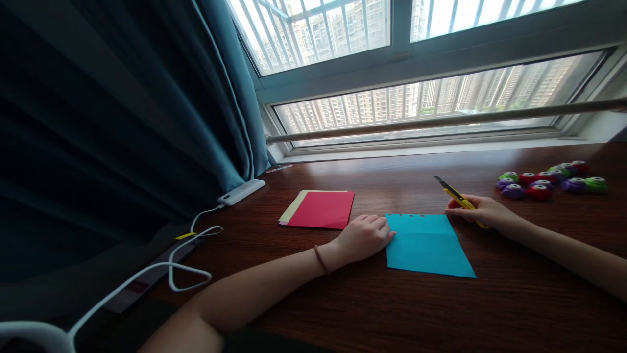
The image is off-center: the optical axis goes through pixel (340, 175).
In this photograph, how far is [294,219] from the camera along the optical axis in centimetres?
38.4

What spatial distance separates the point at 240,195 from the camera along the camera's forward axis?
0.52 meters

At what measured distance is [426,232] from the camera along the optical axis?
292 millimetres

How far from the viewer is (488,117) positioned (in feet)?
1.56

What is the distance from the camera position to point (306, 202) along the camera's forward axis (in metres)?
0.43

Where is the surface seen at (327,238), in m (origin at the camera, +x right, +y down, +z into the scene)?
(-0.027, 0.181, 0.328)

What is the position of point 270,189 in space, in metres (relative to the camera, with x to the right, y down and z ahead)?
(-0.266, 0.075, 0.586)

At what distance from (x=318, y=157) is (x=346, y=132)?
0.739ft

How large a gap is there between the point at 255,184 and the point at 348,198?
363 millimetres

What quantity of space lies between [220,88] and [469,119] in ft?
2.38

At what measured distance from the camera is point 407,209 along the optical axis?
0.36 m

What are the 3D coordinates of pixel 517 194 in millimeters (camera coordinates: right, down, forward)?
(383, 58, 327)

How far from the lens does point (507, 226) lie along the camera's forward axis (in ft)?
0.77

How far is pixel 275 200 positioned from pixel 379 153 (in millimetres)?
500

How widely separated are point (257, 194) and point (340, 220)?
0.37 meters

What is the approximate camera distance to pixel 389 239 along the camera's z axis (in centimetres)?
28.4

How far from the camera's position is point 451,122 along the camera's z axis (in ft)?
1.66
